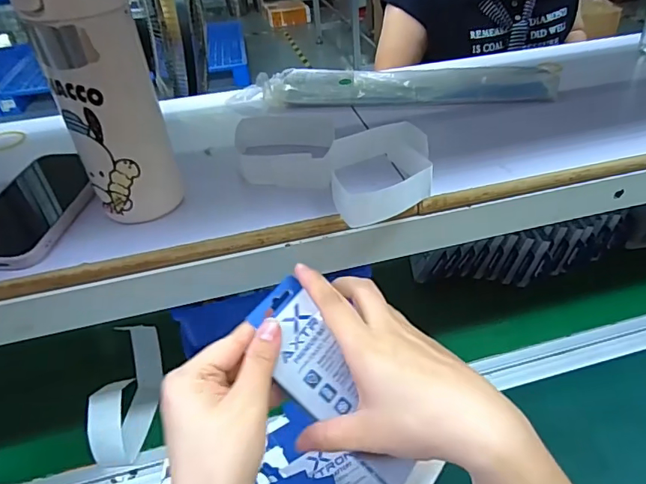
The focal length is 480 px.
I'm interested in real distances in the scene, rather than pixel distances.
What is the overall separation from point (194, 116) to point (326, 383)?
34.2 cm

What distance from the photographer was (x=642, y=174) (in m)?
0.42

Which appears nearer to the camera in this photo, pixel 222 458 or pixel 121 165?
pixel 222 458

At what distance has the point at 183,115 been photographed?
53.1 centimetres

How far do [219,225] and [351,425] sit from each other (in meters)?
0.18

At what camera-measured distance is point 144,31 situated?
0.95 metres

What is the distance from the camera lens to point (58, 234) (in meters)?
0.38

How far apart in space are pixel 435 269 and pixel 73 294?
0.41 m

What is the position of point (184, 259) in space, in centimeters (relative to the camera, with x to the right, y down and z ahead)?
(-10.1, 1.3, 36.3)

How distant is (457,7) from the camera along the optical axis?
3.022 ft

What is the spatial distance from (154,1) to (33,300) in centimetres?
79.9

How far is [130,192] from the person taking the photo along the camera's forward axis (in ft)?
1.21

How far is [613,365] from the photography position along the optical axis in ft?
1.70

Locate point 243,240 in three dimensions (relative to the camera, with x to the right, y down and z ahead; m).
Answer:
(-0.059, -0.001, 0.367)

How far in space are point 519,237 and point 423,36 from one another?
1.807 feet

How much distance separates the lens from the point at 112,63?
1.035 ft

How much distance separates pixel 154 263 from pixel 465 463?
0.25 metres

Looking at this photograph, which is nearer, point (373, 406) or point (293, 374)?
point (373, 406)

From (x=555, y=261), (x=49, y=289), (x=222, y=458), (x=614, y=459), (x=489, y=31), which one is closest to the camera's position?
(x=222, y=458)

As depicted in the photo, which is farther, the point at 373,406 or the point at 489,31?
the point at 489,31

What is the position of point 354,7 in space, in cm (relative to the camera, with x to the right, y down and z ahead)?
(17.6, -131.0, 264.3)

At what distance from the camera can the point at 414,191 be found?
36.8cm

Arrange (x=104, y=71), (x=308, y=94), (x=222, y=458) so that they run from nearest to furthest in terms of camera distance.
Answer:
(x=222, y=458)
(x=104, y=71)
(x=308, y=94)
